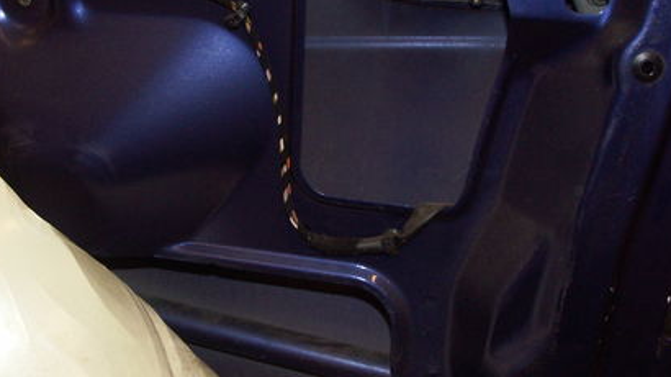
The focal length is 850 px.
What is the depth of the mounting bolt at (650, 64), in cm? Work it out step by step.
Edges: (631, 66), (665, 66)
Actual size ~ 2.6 cm
Apparent size = 665 - 631 = 34 px
Depth = focal length * actual size / apparent size = 850 * 2.6 / 34 = 65.0 cm
